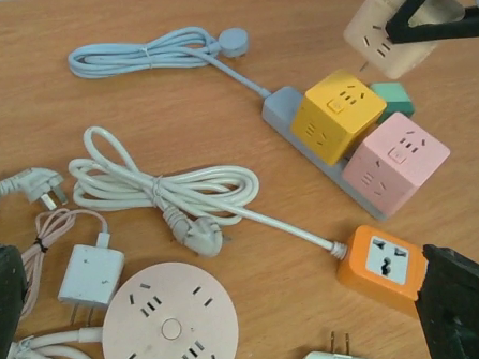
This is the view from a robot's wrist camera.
1. For the shortest reach from an image edge to the pink socket cube at 399,155, should the arm enter from the right or left edge?
right
2. To drag the beige cube plug toward the middle of the image, which side of it do you hold, right or left?
left
3. Annotating this image, I draw a line starting at the beige cube plug and ending at the gripper. Does it head right or left?
left
4. For the longest reach from an image edge to the pink socket cube at 399,155, should the arm enter from the right or left edge?
left
